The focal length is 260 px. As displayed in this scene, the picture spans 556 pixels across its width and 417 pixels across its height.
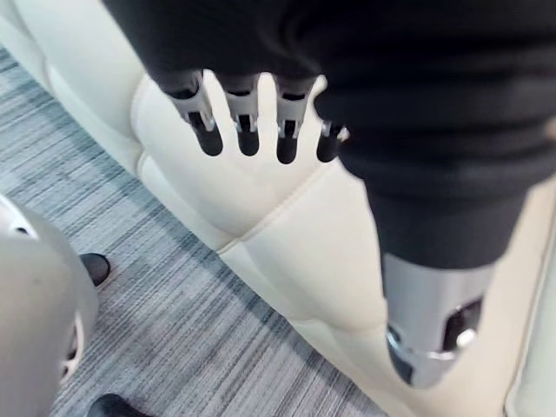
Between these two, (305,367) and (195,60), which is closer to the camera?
(195,60)

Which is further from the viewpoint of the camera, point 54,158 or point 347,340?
point 54,158

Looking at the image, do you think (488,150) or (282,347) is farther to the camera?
(282,347)

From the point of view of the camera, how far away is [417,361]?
0.072m

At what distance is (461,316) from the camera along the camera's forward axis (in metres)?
0.060

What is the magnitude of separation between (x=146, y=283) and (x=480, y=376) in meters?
0.566

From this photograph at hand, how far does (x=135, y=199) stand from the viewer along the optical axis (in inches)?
22.69

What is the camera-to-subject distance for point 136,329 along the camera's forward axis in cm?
51.6

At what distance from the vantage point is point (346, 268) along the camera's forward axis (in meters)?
0.292

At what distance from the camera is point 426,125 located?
1.79 inches

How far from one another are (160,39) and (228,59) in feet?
0.055

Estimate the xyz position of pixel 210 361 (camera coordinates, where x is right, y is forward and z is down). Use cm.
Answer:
(-15.4, 54.7, 30.0)

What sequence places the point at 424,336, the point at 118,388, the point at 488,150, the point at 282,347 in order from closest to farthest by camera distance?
the point at 488,150
the point at 424,336
the point at 118,388
the point at 282,347

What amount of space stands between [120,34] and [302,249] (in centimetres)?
28.6

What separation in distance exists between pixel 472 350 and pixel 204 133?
14.15 inches

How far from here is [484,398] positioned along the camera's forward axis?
0.304 metres

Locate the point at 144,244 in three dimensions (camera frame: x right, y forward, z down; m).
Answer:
(-0.298, 0.560, 0.058)

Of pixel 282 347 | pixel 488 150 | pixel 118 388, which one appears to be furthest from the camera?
pixel 282 347

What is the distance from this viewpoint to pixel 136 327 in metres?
0.517

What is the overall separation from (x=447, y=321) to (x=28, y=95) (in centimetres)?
82.1

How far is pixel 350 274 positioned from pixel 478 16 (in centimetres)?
27.7

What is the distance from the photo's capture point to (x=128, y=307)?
1.707 ft

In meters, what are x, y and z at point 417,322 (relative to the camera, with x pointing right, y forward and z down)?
(0.032, 0.064, 0.026)
